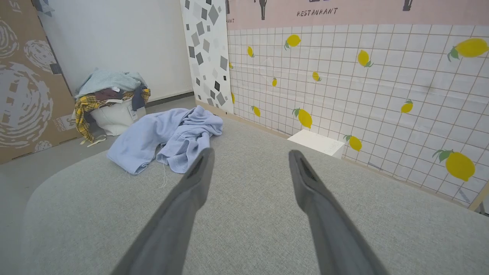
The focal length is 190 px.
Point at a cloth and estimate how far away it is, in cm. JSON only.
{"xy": [102, 79], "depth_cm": 122.2}
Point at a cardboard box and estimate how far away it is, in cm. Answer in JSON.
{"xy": [36, 99], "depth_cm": 112.1}
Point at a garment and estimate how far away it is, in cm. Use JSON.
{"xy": [106, 94], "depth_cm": 120.2}
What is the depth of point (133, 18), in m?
1.525
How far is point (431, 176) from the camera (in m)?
0.660
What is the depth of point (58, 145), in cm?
130.6
